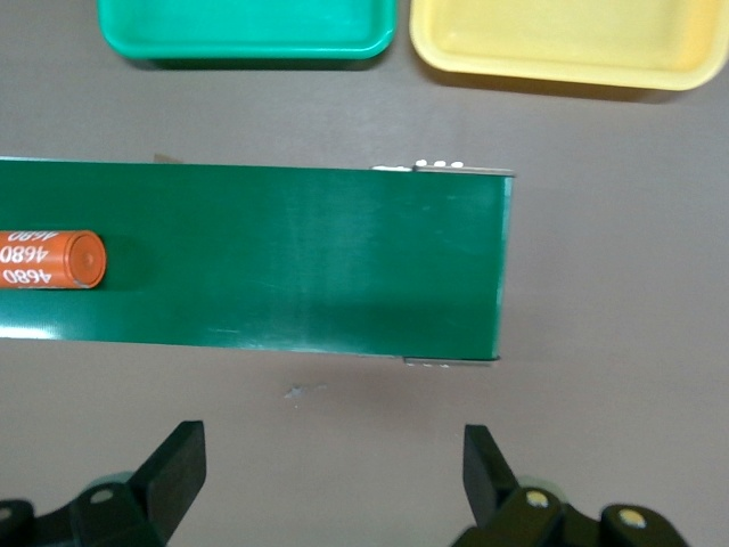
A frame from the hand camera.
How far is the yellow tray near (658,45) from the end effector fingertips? 438 mm.
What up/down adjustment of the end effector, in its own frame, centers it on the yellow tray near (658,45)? 236 mm up.
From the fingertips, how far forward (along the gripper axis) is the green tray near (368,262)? 196 mm.
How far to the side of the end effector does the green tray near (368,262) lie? 13 mm to the right.
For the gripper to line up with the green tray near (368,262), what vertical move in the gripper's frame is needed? 47 mm up.
